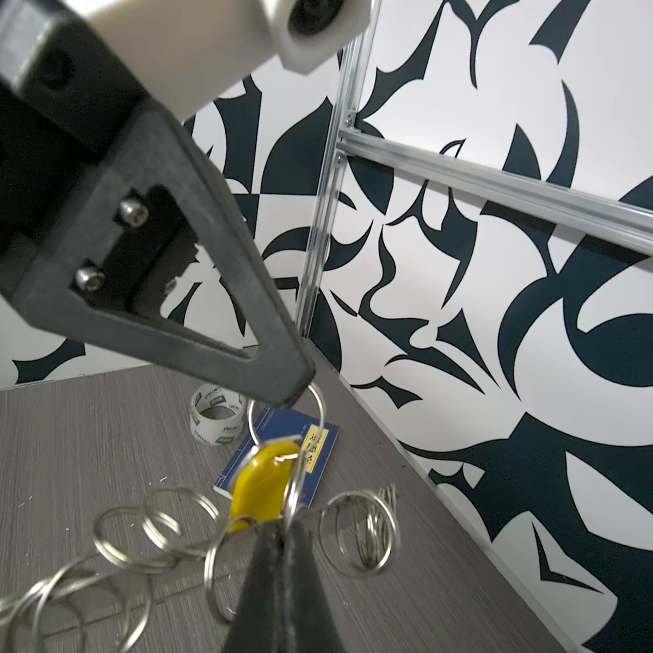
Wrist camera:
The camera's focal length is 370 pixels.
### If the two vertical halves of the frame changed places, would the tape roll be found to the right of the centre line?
yes

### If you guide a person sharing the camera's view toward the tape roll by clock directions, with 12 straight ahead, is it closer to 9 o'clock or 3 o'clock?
9 o'clock

